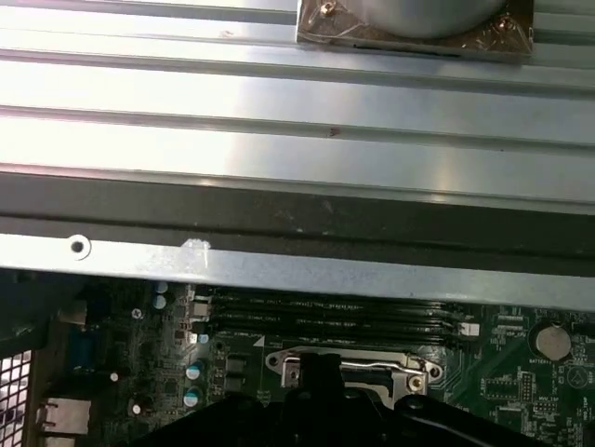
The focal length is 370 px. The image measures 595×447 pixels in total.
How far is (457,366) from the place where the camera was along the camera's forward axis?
214mm

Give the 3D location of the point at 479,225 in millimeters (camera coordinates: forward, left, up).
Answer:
(70, -35, 0)

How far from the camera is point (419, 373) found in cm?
20.9

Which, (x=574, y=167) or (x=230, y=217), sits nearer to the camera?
(x=230, y=217)

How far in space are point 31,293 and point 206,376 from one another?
0.354 ft

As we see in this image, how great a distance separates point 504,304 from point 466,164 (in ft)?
0.581

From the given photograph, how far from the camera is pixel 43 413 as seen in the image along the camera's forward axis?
0.601ft

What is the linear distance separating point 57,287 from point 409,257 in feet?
0.482

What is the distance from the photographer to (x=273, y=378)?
213 mm

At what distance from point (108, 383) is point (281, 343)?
0.099m

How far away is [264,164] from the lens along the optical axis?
22.3 cm

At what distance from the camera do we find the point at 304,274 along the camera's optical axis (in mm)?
70

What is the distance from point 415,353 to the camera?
0.213 metres

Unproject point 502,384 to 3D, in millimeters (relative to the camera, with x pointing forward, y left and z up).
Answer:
(214, -121, -91)

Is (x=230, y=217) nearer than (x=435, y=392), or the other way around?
(x=230, y=217)

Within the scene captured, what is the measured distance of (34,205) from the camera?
2.77 inches

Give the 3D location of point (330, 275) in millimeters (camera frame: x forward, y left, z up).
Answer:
(70, -7, -9)

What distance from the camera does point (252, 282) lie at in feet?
0.231

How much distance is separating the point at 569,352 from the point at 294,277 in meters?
0.226

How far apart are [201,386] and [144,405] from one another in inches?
1.31

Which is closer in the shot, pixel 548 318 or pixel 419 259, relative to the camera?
pixel 419 259
